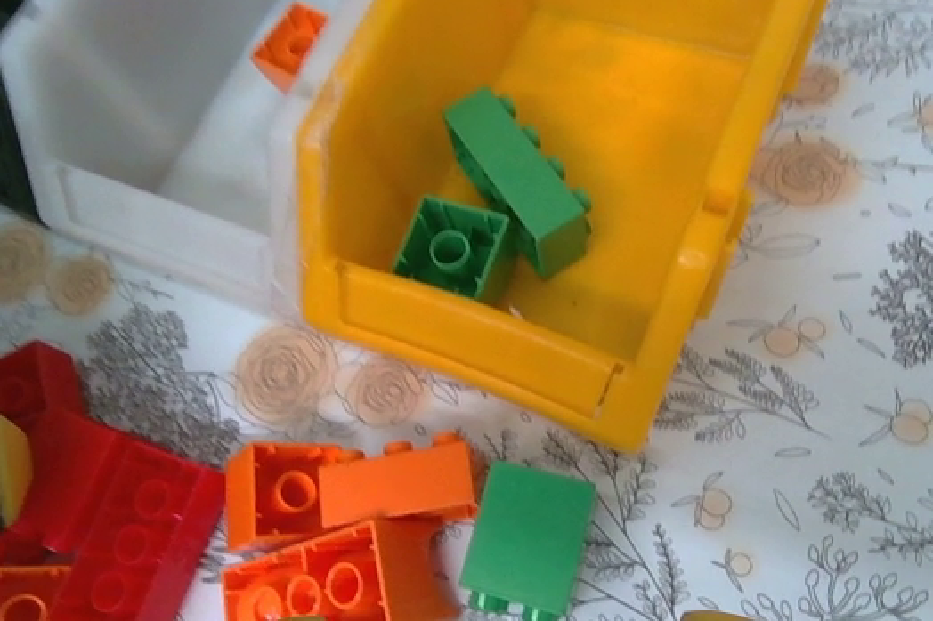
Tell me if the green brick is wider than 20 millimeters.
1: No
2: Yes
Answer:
2
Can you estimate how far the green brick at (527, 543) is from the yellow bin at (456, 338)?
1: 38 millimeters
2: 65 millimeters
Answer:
2
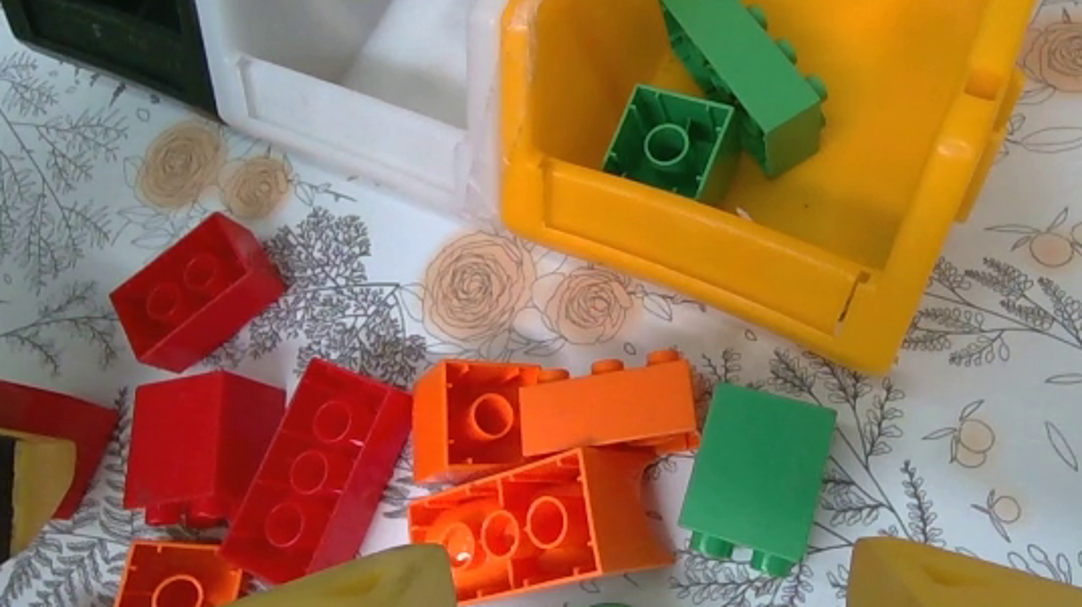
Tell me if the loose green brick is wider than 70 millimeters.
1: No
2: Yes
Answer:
1
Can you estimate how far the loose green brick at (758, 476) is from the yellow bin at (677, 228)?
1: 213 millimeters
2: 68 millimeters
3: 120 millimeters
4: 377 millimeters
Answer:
2
